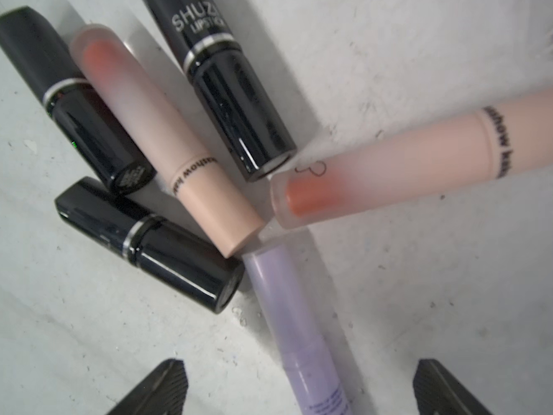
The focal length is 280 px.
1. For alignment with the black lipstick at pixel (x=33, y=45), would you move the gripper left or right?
Left.
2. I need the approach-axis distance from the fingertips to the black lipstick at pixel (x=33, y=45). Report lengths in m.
~0.056 m.
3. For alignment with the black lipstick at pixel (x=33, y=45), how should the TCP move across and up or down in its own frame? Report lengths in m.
Left: 0.100 m, up: 0.094 m.
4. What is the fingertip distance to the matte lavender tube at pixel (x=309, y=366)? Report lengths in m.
~0.006 m.
